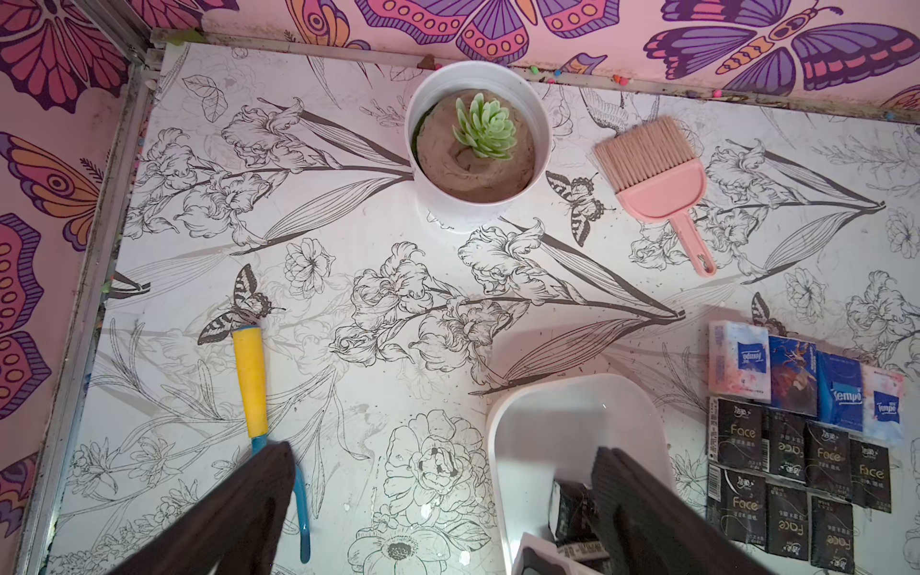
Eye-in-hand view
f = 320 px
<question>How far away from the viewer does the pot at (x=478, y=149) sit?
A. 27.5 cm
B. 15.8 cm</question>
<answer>A. 27.5 cm</answer>
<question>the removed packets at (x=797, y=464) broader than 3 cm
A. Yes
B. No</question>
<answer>A. Yes</answer>
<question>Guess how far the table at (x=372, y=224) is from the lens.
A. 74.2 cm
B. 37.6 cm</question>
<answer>B. 37.6 cm</answer>
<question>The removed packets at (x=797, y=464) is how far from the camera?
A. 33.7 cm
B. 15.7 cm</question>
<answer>A. 33.7 cm</answer>
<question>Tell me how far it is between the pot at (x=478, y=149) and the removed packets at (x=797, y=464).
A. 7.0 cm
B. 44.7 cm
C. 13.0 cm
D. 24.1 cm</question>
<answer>B. 44.7 cm</answer>
